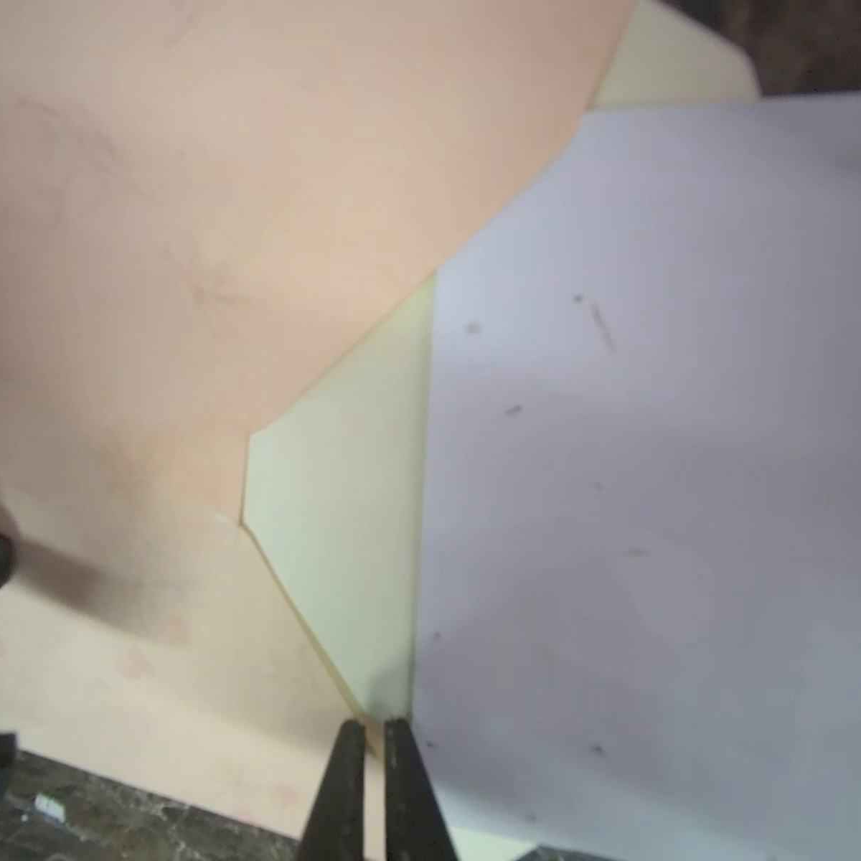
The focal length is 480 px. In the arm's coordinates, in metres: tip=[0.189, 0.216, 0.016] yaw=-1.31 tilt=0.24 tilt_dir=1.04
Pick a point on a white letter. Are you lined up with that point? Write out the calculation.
White letter: pixel (694, 447)
Spot straight below the gripper: (372, 683)
Error right in the image ≈ 0.054 m
Error up in the image ≈ 0.050 m
Image right, in the arm's axes = (cos(yaw), sin(yaw)) = (cos(-1.31), sin(-1.31)) = (0.258, -0.966)
Image up, in the arm's axes = (-sin(yaw), cos(yaw)) = (0.966, 0.258)
Move = error right · image right + error up · image up = 0.054 · (0.258, -0.966) + 0.050 · (0.966, 0.258) = (0.062, -0.039) m
New position = tip + move = (0.189, 0.216) + (0.062, -0.039) = (0.251, 0.177) m
Distance to move = √(0.062² + (-0.039)²) = 0.073 m
Lined up (within 0.02 m)? 0.073 ≥ 0.02, so no
